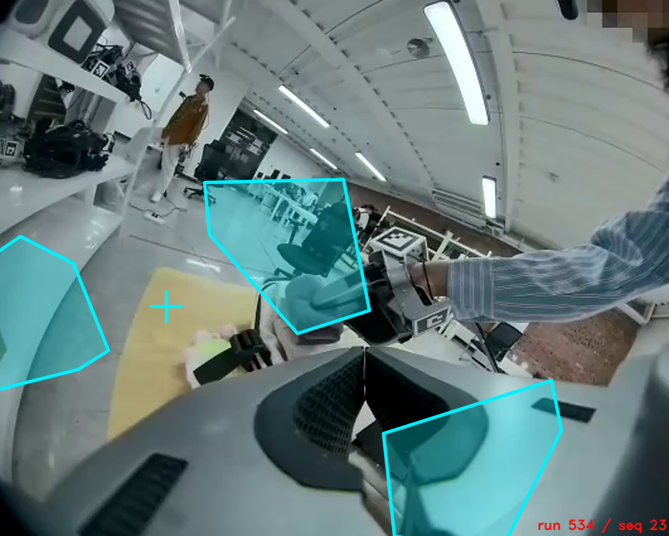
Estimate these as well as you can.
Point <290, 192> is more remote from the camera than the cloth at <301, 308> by 4.34m.
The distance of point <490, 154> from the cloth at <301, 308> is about 3.25m.
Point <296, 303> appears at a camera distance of 0.27m.
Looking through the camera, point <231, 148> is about 4.40m away.
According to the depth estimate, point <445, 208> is 4.04m from the camera.
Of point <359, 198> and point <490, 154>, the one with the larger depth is point <359, 198>.
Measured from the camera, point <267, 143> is 4.61m away.
